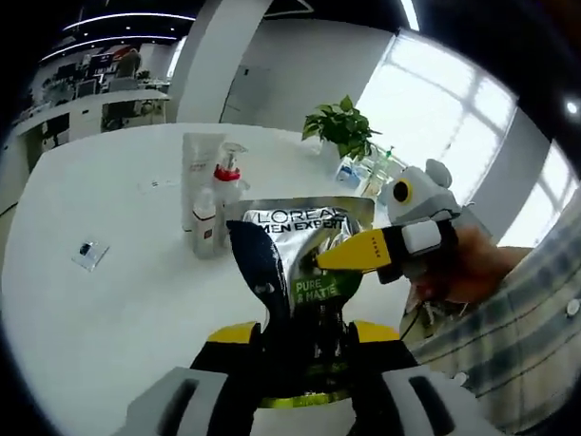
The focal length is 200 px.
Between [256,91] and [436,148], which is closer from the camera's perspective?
[436,148]

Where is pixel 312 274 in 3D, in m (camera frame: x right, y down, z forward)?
(0.013, 0.034, 0.119)

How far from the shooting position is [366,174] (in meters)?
1.03

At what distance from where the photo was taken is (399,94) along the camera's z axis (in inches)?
68.40

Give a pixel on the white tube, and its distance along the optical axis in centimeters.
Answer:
(200, 172), 24.3 centimeters

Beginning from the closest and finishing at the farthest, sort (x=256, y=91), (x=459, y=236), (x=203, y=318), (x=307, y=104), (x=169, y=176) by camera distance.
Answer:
(x=459, y=236), (x=203, y=318), (x=169, y=176), (x=307, y=104), (x=256, y=91)

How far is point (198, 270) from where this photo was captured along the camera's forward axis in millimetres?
279

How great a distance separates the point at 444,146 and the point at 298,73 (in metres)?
2.10

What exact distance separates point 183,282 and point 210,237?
79 mm

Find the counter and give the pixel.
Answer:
(112, 305)

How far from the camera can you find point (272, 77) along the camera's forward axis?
2493 mm

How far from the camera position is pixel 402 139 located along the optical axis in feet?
6.21

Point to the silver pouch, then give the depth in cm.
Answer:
[307, 267], 12.0 cm

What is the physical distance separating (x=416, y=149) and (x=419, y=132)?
0.21m

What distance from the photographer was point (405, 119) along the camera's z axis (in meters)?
1.80

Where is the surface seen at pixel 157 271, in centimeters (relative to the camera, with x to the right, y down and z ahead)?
(-20.0, 7.5, 24.5)

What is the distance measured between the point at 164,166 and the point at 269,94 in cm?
274.0

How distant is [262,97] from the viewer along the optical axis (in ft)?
8.80

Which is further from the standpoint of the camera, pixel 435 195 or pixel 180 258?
pixel 180 258

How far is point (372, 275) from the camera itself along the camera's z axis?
0.42 meters
